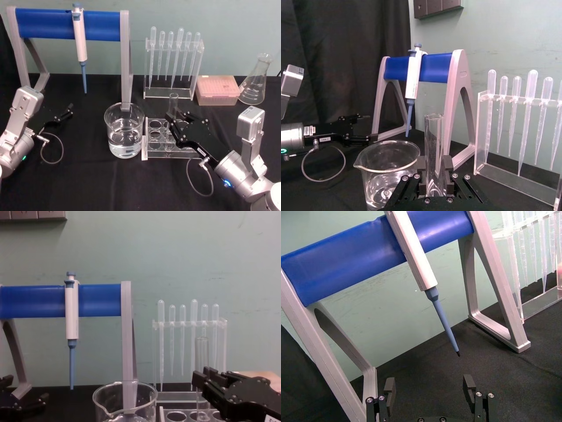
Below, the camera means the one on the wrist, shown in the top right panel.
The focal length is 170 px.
Compute the depth of the test tube at (x=433, y=145) in camera coordinates.
Looks like 0.140m.
Which is closest to the camera between point (x=310, y=182) and point (x=388, y=120)?
Point (x=310, y=182).
Which is more close to camera, point (x=424, y=22) or point (x=526, y=64)?
That's point (x=526, y=64).
